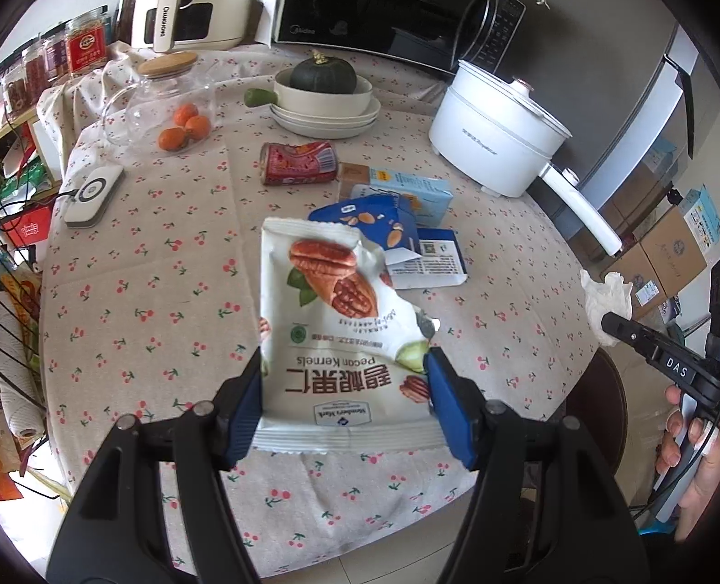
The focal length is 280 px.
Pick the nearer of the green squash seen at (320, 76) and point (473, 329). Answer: point (473, 329)
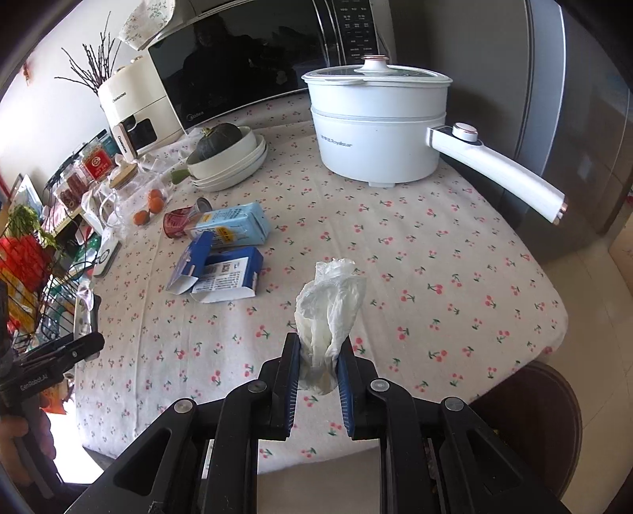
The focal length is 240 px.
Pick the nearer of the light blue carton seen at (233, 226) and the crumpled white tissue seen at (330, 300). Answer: the crumpled white tissue
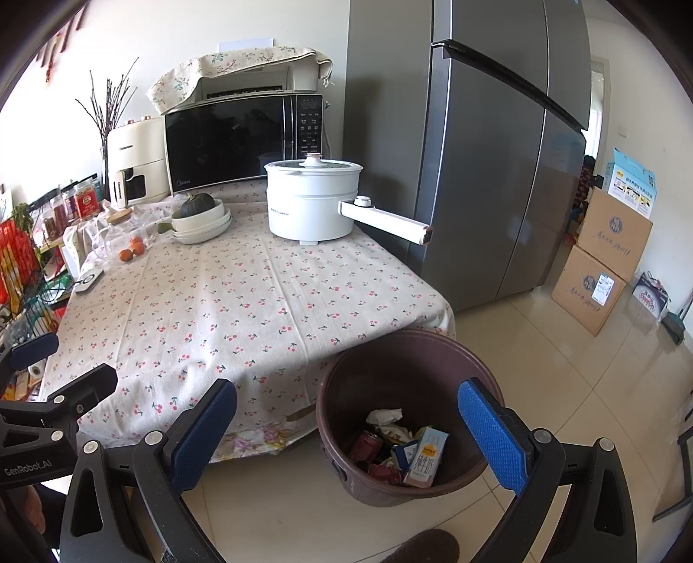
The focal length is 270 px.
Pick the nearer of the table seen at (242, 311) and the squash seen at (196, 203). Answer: the table
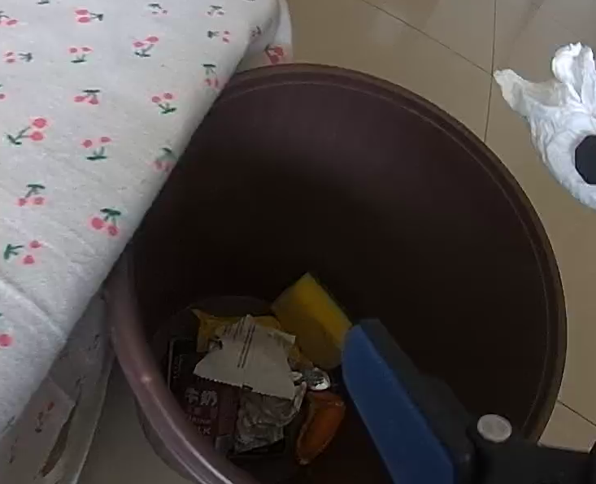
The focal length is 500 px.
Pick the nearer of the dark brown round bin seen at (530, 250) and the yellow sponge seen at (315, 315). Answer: the dark brown round bin
